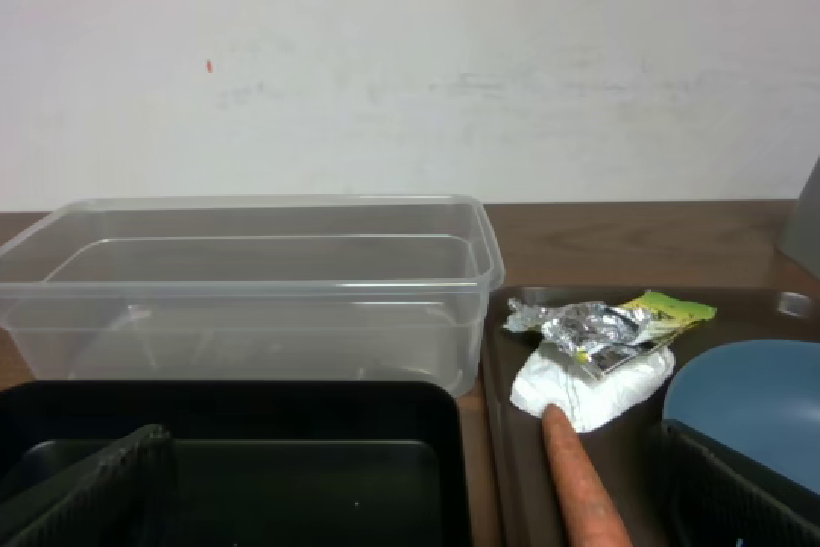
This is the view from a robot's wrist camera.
In this photo, is the gripper on the right or the left side of the paper @ [589, 379]?
=> left
Assuming the camera doesn't move, which way should the carrot @ [585, 486] be pushed sideways so it sits in the horizontal centre of the image?
=> left
If someone slid the carrot @ [585, 486] over to the paper @ [589, 379], would it travel up or down in the frame?
=> up
